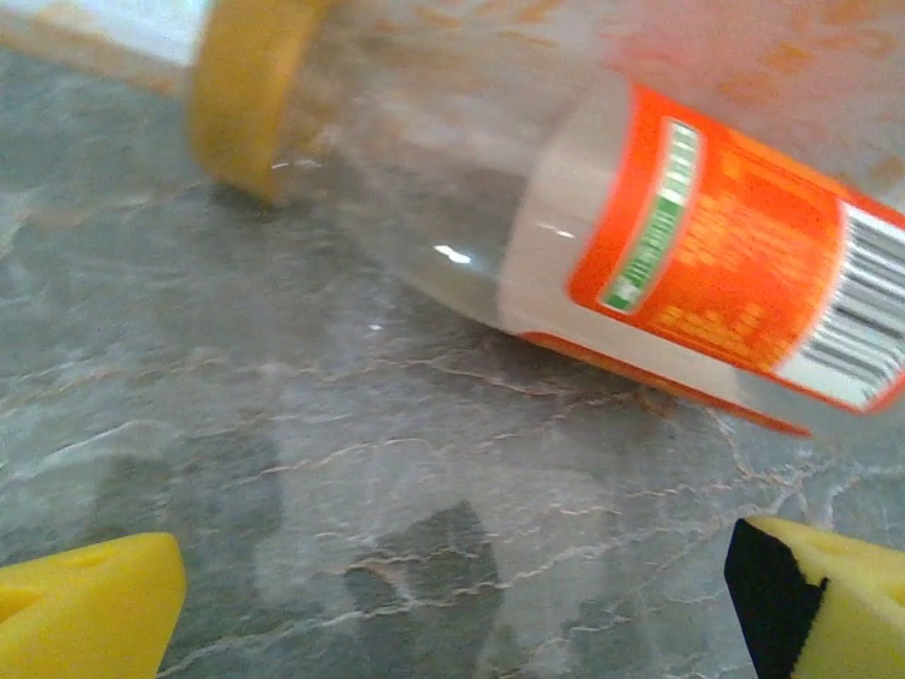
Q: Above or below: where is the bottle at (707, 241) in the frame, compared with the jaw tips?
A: The bottle at (707, 241) appears above the jaw tips in the frame.
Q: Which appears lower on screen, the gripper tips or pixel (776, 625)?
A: Pixel (776, 625) is lower in the picture.
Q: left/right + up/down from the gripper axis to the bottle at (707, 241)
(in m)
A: It's 0.04 metres right and 0.05 metres up.
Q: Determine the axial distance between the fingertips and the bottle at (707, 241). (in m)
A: About 0.03 metres along the axis.
